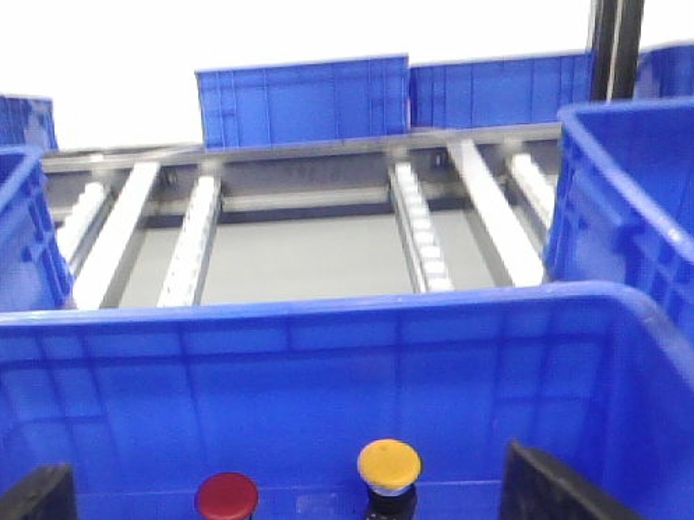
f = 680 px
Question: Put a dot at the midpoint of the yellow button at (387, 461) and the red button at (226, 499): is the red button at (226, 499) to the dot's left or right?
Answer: left

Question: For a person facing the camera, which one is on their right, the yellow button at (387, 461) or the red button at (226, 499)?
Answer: the red button

